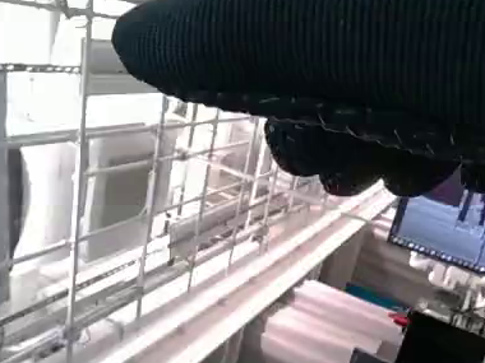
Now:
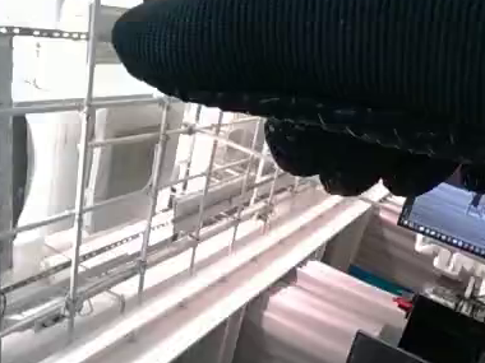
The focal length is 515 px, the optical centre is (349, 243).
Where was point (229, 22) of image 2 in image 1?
on the gripper
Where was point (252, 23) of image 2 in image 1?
on the gripper
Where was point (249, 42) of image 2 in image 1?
on the gripper
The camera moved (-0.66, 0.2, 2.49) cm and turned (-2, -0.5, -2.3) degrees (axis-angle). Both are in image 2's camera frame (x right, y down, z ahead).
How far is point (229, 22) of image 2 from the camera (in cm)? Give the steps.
Same point in image 1: it moves with the camera, so can't triangulate
Depth ≈ 7.3 cm
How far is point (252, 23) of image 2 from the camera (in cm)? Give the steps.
Same point in image 1: it moves with the camera, so can't triangulate
Depth ≈ 7.2 cm
